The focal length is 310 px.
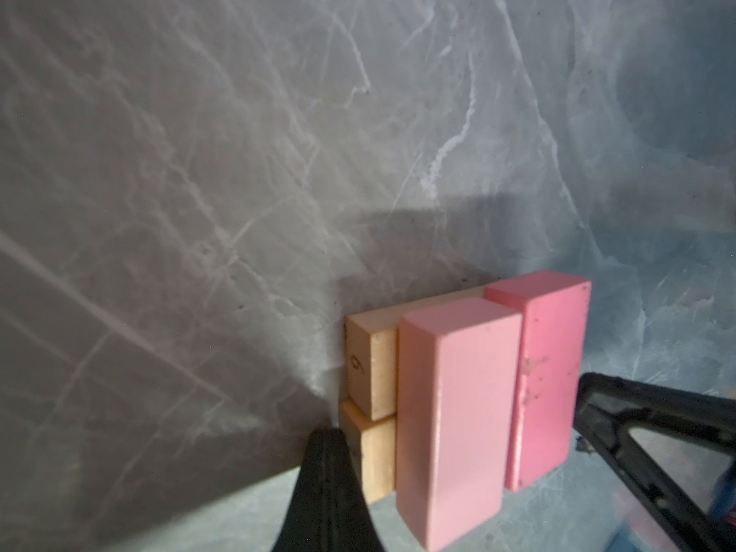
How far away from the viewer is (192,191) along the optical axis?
2.57 inches

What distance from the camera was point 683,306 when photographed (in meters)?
0.230

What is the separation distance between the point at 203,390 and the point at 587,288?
11.2cm

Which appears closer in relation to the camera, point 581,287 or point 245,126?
point 245,126

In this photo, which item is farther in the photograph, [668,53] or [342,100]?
[668,53]

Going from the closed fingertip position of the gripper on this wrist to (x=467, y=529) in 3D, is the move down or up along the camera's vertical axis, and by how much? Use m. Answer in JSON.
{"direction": "down", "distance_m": 0.018}

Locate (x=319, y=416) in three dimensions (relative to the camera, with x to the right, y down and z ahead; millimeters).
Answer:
(-16, 41, 96)

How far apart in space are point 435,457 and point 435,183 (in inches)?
2.87

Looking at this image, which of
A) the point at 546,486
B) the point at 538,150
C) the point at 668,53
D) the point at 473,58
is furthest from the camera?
the point at 546,486

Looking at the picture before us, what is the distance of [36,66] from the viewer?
0.156 ft

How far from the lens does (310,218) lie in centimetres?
8.2

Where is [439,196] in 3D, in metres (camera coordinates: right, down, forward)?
(0.022, -0.024, 0.103)

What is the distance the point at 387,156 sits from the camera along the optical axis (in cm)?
9.0

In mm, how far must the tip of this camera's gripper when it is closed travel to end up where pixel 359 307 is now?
42

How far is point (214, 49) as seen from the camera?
6.2 cm

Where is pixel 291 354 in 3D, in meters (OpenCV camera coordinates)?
(-0.022, 0.021, 0.087)

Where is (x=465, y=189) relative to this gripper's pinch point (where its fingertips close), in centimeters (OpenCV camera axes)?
(4.5, -7.7, 1.5)

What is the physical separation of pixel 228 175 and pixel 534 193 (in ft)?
0.371

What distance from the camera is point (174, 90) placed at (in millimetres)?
60

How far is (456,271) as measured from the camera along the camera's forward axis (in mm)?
114

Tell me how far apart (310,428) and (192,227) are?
6.5 centimetres

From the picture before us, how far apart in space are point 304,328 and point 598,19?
0.152 metres

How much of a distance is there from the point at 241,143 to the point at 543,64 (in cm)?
10.9

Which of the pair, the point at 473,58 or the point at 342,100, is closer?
the point at 342,100

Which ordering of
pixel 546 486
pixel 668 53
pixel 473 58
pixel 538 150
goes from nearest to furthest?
1. pixel 473 58
2. pixel 538 150
3. pixel 668 53
4. pixel 546 486

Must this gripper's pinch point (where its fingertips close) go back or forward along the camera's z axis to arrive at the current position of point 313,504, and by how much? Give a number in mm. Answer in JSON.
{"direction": "back", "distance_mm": 28}

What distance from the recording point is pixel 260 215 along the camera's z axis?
74mm
